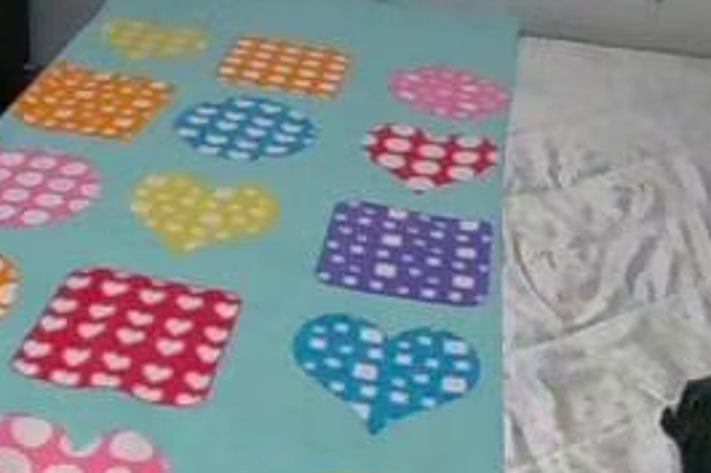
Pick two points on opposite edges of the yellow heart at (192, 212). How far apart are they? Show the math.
Real size ≈ 12.0 cm
Endpoints: (134, 212), (276, 212)
Size in pixels = 276 - 134 = 142 px
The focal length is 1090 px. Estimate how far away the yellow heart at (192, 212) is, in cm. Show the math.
Depth = focal length · real size / size in pixels = 1090 · 12.0 / 142 = 92.1 cm
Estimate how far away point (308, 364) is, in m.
0.755
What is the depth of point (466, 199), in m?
0.971
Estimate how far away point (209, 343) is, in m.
0.768
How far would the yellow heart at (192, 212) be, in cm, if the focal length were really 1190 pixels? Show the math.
Depth = focal length · real size / size in pixels = 1190 · 12.0 / 142 = 100.6 cm
